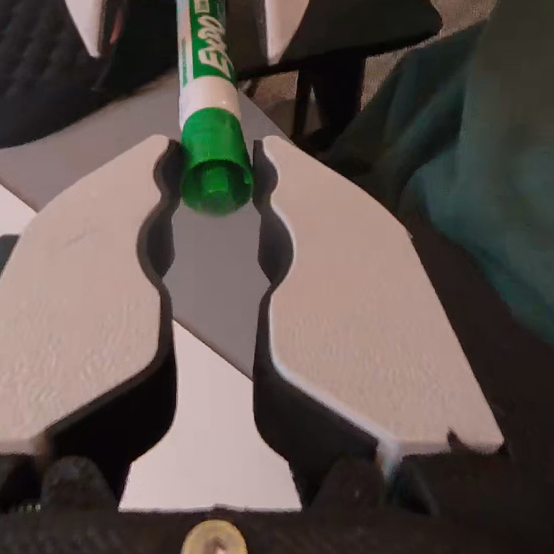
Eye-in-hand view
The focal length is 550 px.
Pixel <23, 159> has a depth from the camera of 0.26 m.
Comparing pixel <426, 282> with pixel <11, 409>, the nearer to the camera is pixel <11, 409>.
From the viewpoint of this photo, pixel <155, 370> is 0.07 m away.
Relative to the camera, pixel <456, 332> sits at a depth of 0.08 m.
A straight line from pixel <456, 332> to pixel <426, 282> would be 0.01 m long.
